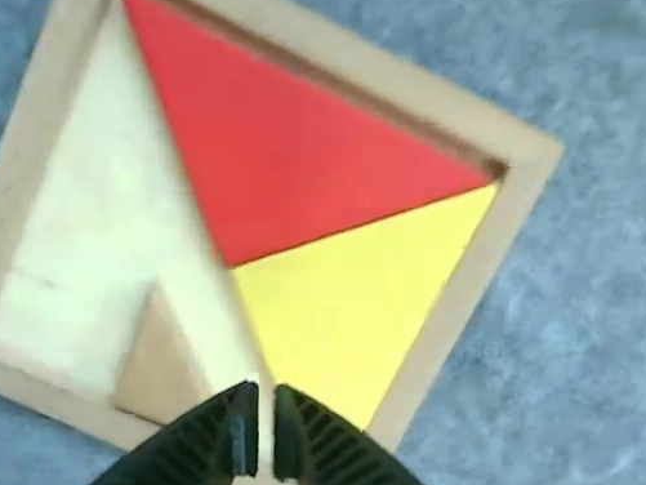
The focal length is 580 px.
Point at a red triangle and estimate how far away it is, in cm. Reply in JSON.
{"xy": [293, 167], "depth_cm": 13.7}
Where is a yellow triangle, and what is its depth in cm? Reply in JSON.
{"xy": [338, 306], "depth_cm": 14.3}
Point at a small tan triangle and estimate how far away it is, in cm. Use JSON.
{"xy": [160, 383], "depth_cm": 15.5}
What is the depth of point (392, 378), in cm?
14.7
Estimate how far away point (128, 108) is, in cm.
14.1
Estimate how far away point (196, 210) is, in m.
0.146
